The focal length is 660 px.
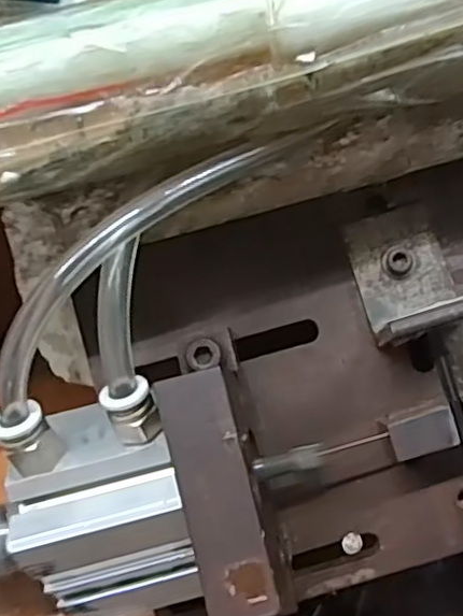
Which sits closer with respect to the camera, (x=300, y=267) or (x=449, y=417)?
(x=449, y=417)

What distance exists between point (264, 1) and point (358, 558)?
190 mm

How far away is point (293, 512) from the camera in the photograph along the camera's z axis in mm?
245

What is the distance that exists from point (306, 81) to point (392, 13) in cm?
2.8

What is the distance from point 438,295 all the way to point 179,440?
0.389 ft

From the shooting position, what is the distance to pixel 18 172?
185 mm

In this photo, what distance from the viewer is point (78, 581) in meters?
0.21

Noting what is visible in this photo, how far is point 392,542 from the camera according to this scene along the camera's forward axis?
0.24 metres

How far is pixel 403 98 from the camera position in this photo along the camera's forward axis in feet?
0.63

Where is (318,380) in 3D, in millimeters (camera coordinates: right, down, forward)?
(34, 28, 250)

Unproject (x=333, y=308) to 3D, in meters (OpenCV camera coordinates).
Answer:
(0.040, 0.000, 0.253)

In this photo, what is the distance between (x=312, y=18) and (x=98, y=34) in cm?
5.4

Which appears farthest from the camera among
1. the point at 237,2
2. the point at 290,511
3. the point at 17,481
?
the point at 290,511

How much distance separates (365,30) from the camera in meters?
0.18

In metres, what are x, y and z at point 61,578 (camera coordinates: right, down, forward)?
(-0.051, 0.083, 0.204)

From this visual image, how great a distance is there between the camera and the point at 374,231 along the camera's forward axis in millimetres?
249

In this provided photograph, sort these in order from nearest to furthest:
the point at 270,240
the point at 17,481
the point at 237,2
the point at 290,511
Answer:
the point at 237,2, the point at 17,481, the point at 290,511, the point at 270,240

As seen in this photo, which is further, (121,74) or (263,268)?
(263,268)

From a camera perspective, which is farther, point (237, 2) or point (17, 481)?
point (17, 481)

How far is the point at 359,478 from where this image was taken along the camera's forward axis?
24.3 cm

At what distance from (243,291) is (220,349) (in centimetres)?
3.8

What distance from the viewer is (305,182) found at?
0.28m

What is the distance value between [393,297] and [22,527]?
0.484 feet
